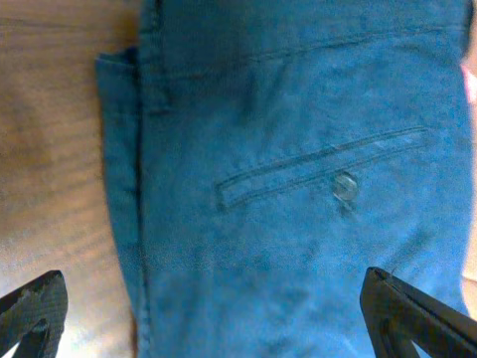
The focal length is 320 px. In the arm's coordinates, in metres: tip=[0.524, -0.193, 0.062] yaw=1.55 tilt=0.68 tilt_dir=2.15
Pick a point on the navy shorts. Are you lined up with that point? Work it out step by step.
Navy shorts: at (289, 150)
Spot straight below the gripper: (132, 244)
Offset right in the image: about 0.080 m
Offset up in the image: about 0.044 m
Image right, in the arm's axes = (cos(yaw), sin(yaw)) = (cos(1.55), sin(1.55)) = (0.021, 1.000)
Image up, in the arm's axes = (-sin(yaw), cos(yaw)) = (-1.000, 0.021)
Move = offset right * image right + offset up * image up = 0.080 * (0.021, 1.000) + 0.044 * (-1.000, 0.021) = (-0.042, 0.081) m
New position = tip + move = (0.524, -0.193) + (-0.042, 0.081) = (0.482, -0.112) m
Distance to move = sqrt((-0.042)^2 + 0.081^2) = 0.091 m
Lined up (within 0.02 m)? 0.091 >= 0.02, so no
